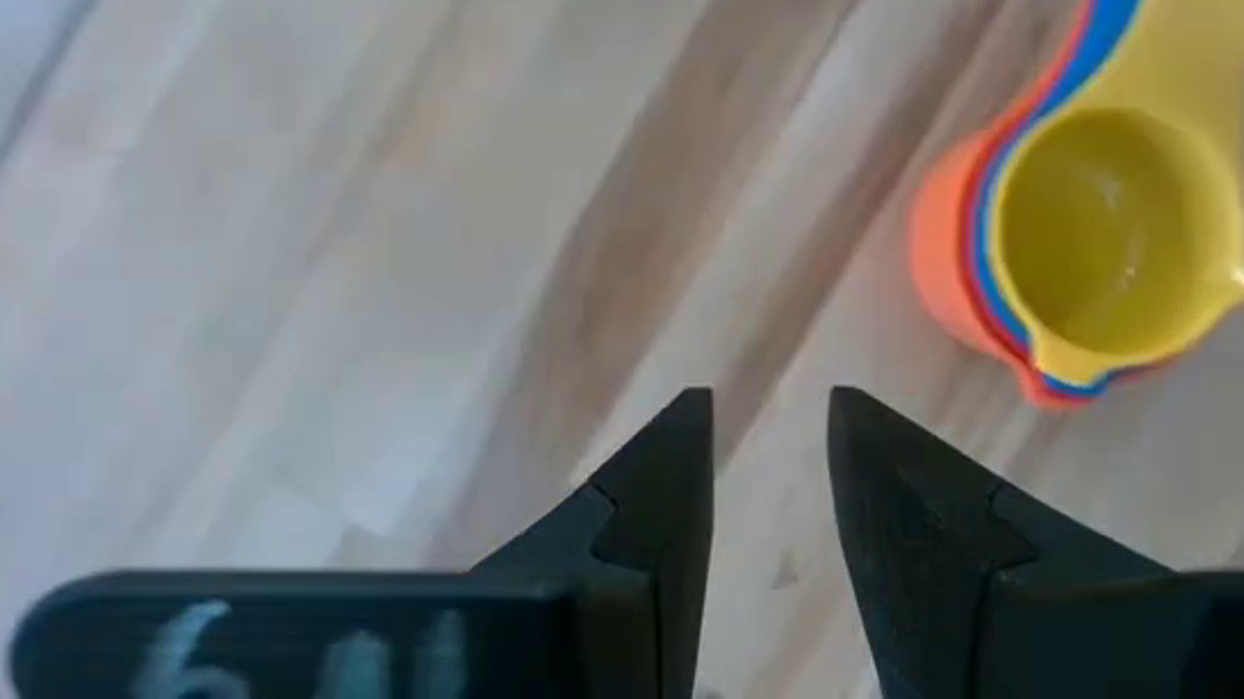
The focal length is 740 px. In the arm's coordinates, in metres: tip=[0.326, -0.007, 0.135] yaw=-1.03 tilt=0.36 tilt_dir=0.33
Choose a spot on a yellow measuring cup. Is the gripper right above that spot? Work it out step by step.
Yellow measuring cup: at (1119, 206)
Spot straight below the gripper: (708, 354)
Gap right in the picture ~ 0.126 m
Gap up in the picture ~ 0.048 m
Picture right, in the arm's axes = (cos(yaw), sin(yaw)) = (cos(-1.03), sin(-1.03)) = (0.515, -0.857)
Picture up, in the arm's axes = (-sin(yaw), cos(yaw)) = (0.857, 0.515)
Move = gap right * picture right + gap up * picture up = 0.126 * (0.515, -0.857) + 0.048 * (0.857, 0.515) = (0.106, -0.083) m
New position = tip + move = (0.326, -0.007) + (0.106, -0.083) = (0.432, -0.090) m
Distance to move = sqrt(0.106**2 + (-0.083)**2) = 0.135 m
Lined up (within 0.02 m)? 0.135 >= 0.02, so no
